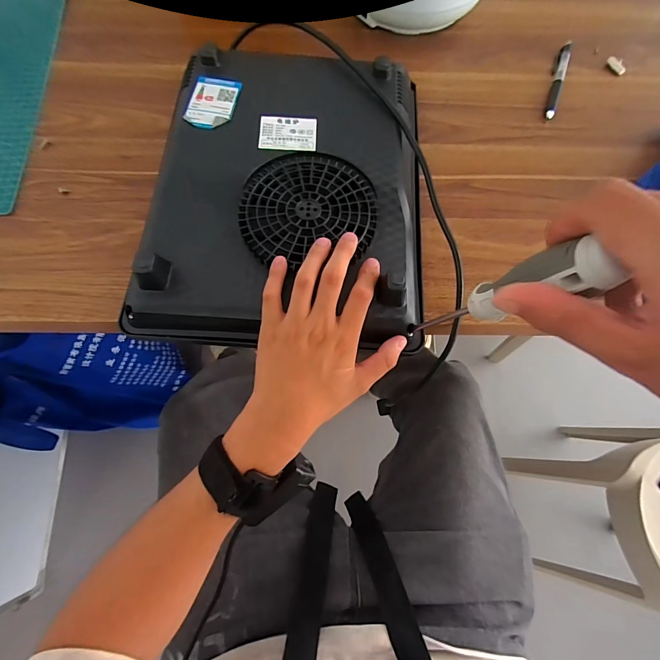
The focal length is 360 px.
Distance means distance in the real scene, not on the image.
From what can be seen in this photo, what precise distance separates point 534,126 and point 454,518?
49.3 centimetres

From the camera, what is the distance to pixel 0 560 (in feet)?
2.69

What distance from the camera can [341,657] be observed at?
13.45 inches

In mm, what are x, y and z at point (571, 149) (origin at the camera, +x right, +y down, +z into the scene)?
(288, -216, 425)

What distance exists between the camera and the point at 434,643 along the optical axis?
1.181ft

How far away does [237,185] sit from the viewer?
33.0 cm

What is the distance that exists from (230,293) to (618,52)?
61.8 cm

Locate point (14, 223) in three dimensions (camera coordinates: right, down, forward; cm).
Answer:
(-32.8, -11.0, 37.0)

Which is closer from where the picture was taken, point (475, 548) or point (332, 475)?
point (475, 548)

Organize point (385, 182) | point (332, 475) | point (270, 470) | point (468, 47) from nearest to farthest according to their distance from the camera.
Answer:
point (270, 470) → point (385, 182) → point (468, 47) → point (332, 475)

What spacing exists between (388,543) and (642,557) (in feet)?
1.44

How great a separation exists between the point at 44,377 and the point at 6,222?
512 mm

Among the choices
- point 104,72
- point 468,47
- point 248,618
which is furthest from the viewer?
point 468,47

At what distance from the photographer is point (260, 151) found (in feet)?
1.12

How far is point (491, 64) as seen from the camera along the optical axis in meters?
0.48

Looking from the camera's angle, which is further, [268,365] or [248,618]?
[248,618]

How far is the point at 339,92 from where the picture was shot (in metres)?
0.37

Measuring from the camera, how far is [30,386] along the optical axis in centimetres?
74.8

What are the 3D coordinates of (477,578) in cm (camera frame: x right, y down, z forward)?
(17.2, 28.9, 41.4)

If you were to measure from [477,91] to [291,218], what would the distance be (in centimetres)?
33.6

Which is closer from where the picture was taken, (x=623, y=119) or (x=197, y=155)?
(x=197, y=155)

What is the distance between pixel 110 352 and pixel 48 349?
4.33 inches

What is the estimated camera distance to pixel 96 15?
474 mm
